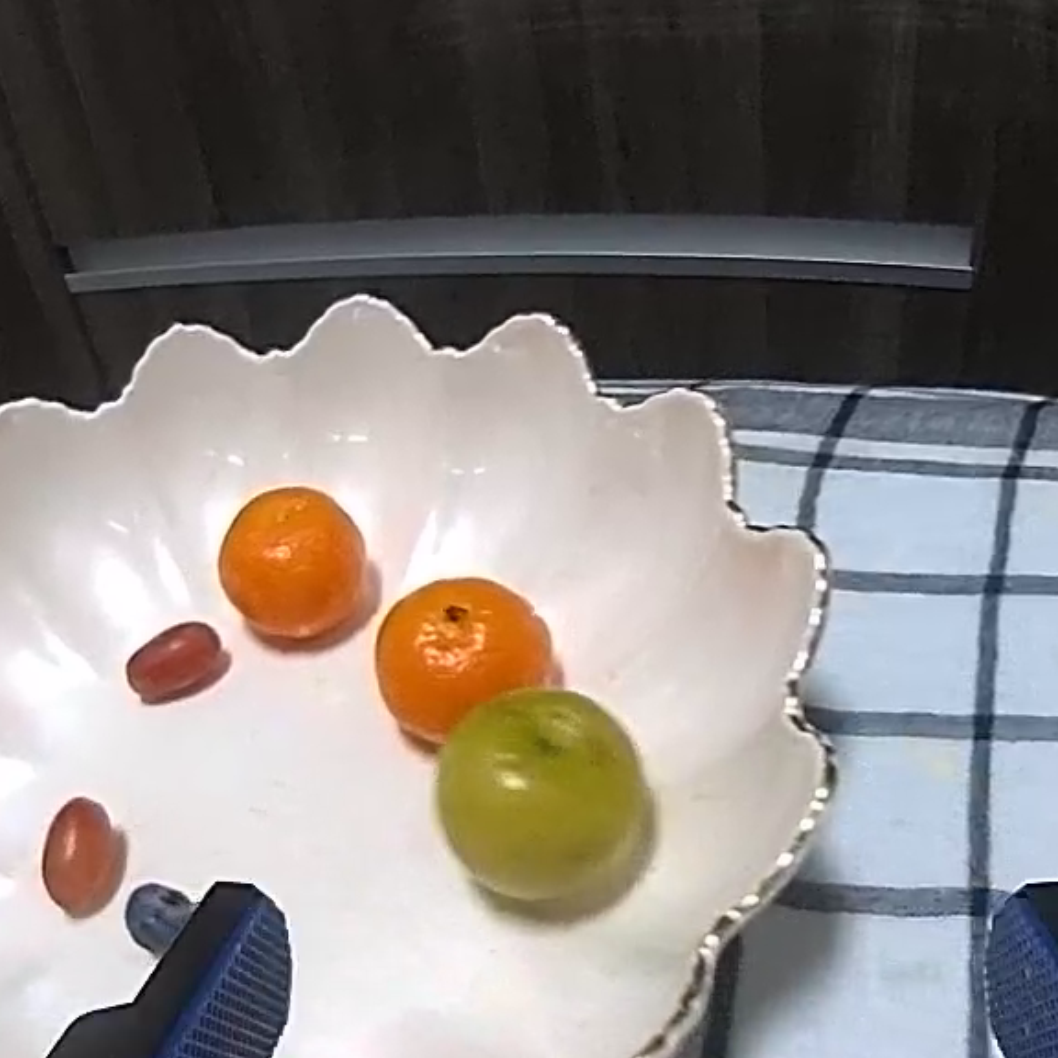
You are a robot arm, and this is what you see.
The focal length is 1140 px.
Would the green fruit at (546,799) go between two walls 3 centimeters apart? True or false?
False
